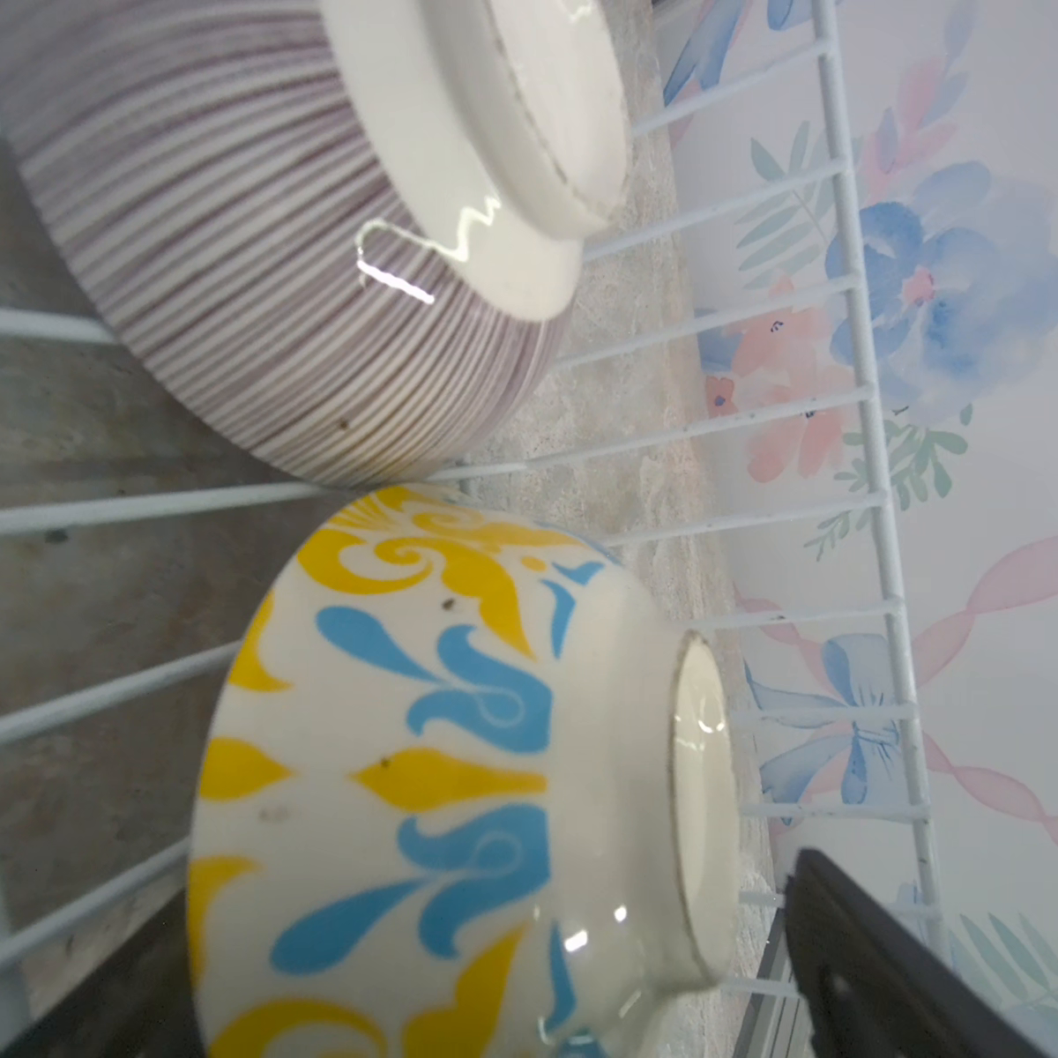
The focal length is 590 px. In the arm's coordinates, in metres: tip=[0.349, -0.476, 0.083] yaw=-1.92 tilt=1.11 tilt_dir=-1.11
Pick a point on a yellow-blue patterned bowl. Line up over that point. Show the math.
Yellow-blue patterned bowl: pixel (462, 857)
Spot straight below the gripper: (517, 885)
Gap right in the image ≈ -0.032 m
Gap up in the image ≈ 0.011 m
Image right, in the arm's axes = (cos(yaw), sin(yaw)) = (cos(-1.92), sin(-1.92)) = (-0.342, -0.940)
Image up, in the arm's axes = (-sin(yaw), cos(yaw)) = (0.940, -0.342)
Move = gap right · image right + gap up · image up = -0.032 · (-0.342, -0.940) + 0.011 · (0.940, -0.342) = (0.021, 0.026) m
Target = tip + move = (0.349, -0.476) + (0.021, 0.026) = (0.370, -0.450) m
Distance to move = √(0.021² + 0.026²) = 0.033 m
Lined up before moving (within 0.02 m)? 0.033 ≥ 0.02, so no
